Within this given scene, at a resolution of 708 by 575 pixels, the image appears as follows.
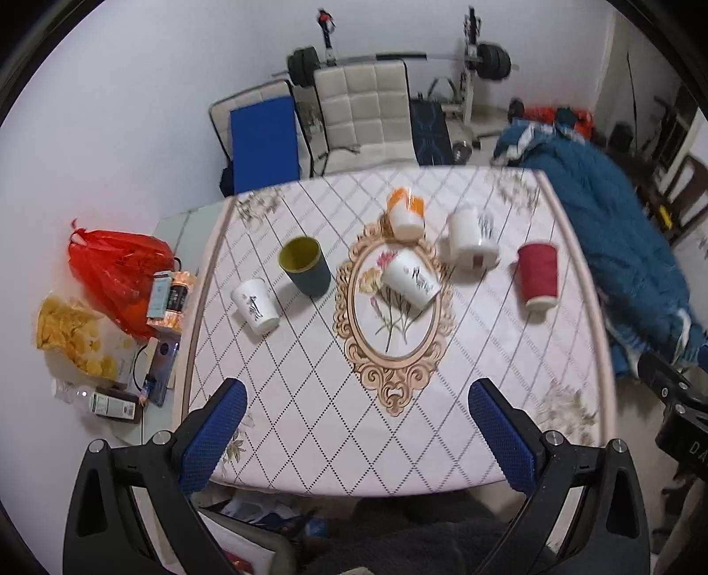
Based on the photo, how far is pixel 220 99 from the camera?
952mm

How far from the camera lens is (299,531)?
73.2cm

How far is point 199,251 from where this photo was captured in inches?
24.42

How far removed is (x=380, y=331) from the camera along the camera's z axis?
467 millimetres

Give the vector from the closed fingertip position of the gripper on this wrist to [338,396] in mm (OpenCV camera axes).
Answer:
(-28, 123, 302)

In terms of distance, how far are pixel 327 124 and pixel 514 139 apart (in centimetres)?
112.8

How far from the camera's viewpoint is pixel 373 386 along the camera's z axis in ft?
1.414

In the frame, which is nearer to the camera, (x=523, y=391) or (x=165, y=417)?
(x=523, y=391)

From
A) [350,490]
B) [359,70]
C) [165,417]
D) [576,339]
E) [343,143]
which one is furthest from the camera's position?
[343,143]

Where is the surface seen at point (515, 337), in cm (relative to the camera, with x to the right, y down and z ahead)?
(28.6, 6.5, 42.4)

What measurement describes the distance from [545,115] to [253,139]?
218.3 cm

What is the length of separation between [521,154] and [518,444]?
176.2 centimetres

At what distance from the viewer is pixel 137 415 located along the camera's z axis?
1.459 ft

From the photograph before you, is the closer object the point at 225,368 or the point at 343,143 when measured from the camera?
the point at 225,368

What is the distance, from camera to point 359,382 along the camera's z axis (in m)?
0.437

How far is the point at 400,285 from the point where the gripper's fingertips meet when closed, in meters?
0.325

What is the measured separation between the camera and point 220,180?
1093 millimetres

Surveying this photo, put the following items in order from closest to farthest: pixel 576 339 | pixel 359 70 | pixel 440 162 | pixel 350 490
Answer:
pixel 350 490
pixel 576 339
pixel 359 70
pixel 440 162

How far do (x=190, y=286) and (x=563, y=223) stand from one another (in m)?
0.899

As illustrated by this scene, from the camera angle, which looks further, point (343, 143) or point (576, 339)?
point (343, 143)

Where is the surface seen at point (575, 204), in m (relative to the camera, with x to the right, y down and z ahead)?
(1.073, -0.472, 0.946)

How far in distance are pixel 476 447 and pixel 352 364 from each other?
0.834 ft

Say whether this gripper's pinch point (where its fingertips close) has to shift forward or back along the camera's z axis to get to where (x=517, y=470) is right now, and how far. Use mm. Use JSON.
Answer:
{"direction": "back", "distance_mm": 63}

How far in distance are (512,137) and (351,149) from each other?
102.8 centimetres

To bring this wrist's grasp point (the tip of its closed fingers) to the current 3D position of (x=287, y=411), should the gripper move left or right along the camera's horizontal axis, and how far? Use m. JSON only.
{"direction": "left", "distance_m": 0.118}

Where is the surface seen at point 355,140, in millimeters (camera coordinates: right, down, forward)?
(-2, -761, 1129)

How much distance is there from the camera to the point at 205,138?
92.4 cm
